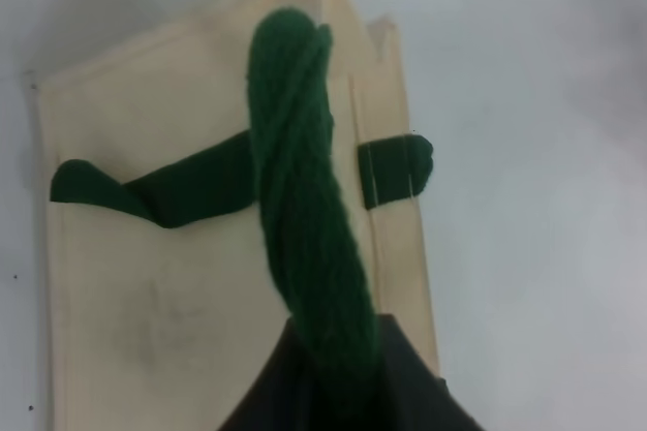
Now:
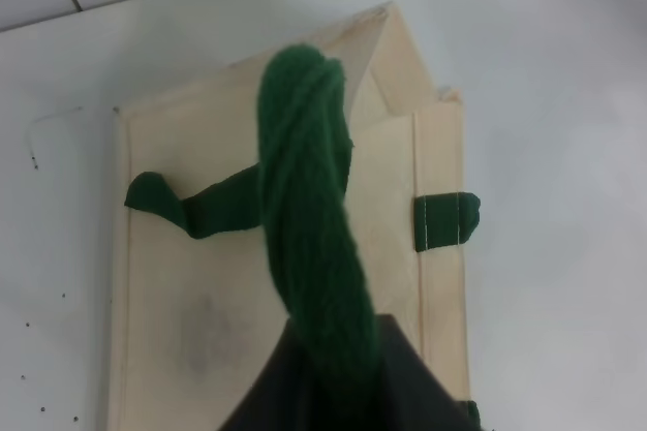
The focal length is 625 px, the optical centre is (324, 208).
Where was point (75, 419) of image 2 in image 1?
[31, 408]
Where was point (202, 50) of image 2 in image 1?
[165, 7]
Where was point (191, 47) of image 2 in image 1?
[154, 4]
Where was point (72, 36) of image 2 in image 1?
out of view
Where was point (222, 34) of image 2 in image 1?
out of view
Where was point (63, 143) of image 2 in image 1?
[12, 108]
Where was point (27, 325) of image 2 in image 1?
out of view
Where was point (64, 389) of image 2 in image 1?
[15, 375]
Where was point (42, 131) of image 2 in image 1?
out of view
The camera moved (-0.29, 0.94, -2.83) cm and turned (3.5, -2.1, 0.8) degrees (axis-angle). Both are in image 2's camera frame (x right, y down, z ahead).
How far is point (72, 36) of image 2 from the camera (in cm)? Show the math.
In image 1: out of view, so can't triangulate
Depth by eye ~ 47.7 cm
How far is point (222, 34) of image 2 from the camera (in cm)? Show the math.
In image 1: out of view, so can't triangulate
Depth by eye ~ 48.0 cm
